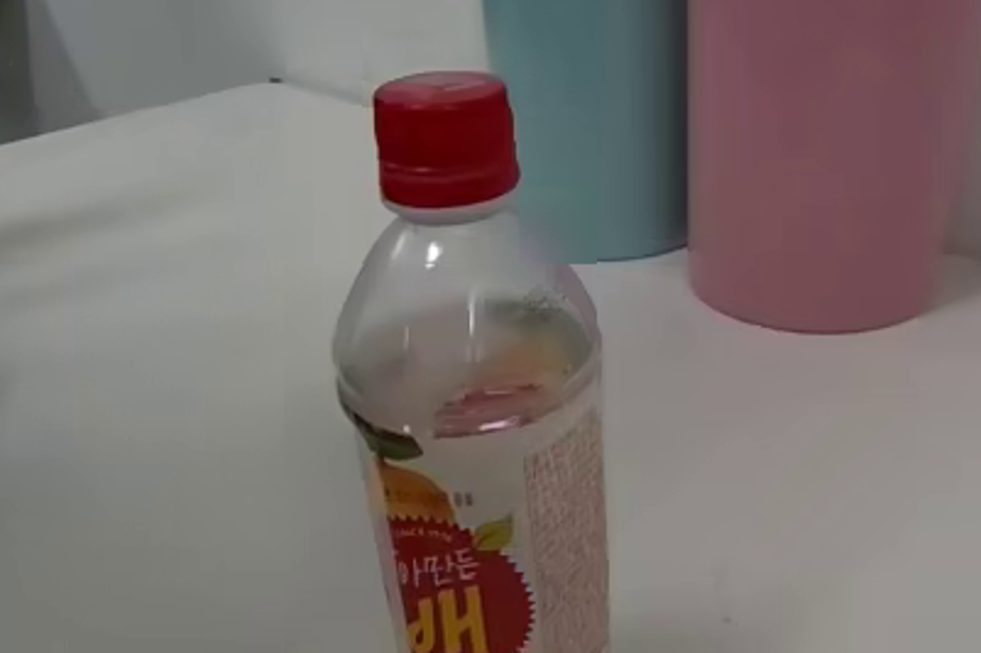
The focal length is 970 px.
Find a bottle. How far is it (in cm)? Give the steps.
Location: (475, 461)
Edges: (358, 445), (600, 436)
Size in pixels = sqrt((600 - 358)^2 + (445 - 436)^2) = 242 px
Real size: about 6.1 cm
Distance from the camera = focal length * real size / size in pixels = 970 * 6.1 / 242 = 24.5 cm
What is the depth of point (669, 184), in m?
0.62
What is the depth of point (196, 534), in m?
0.42
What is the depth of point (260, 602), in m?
0.38
